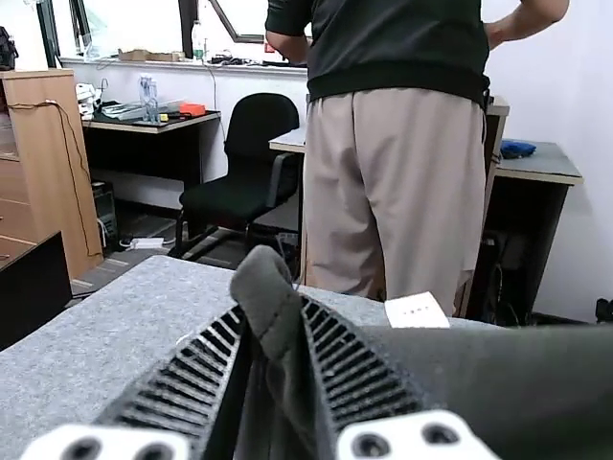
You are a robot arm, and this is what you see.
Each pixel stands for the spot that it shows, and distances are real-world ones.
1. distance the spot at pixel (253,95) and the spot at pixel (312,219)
approx 142.6 cm
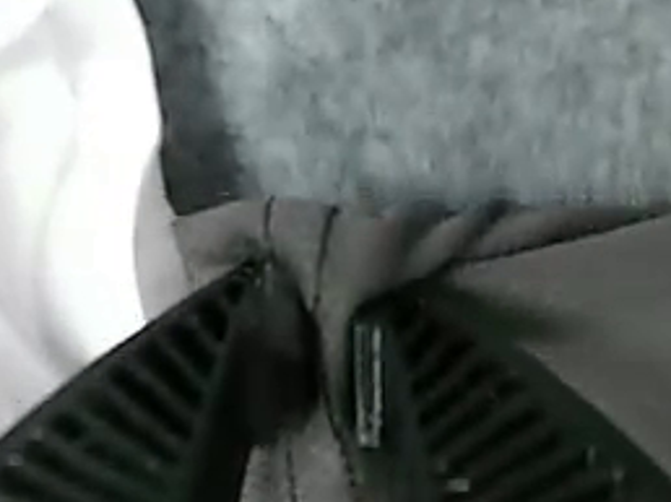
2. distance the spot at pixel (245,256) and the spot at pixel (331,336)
approx 1.4 cm
